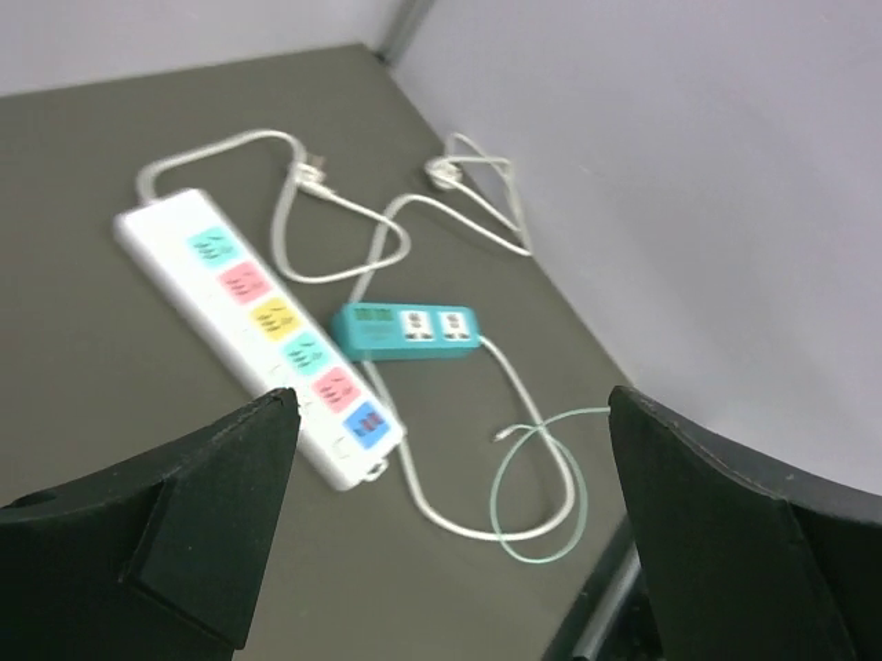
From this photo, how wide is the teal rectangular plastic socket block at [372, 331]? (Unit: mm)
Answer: 55 millimeters
